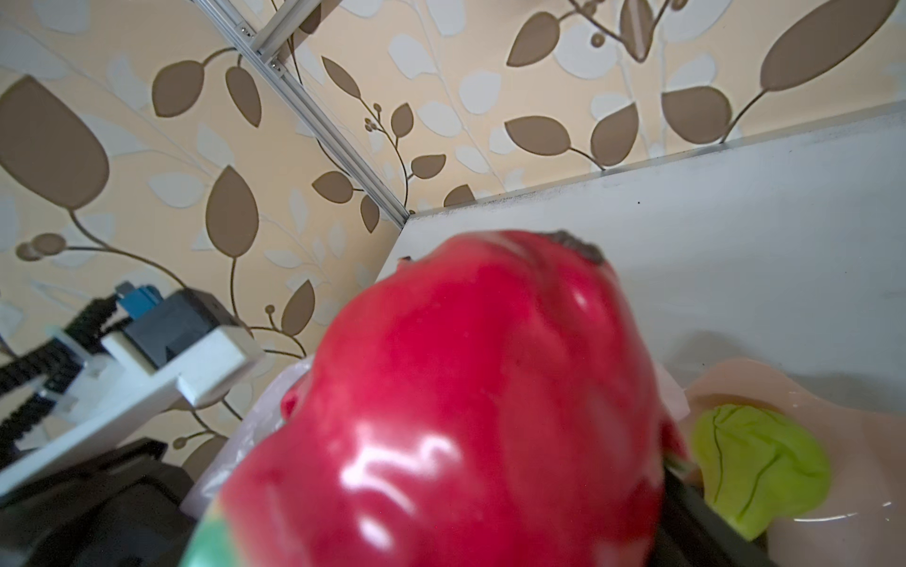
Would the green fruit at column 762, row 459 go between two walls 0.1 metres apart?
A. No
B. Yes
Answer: B
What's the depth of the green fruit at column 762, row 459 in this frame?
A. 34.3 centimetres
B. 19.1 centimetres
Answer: B
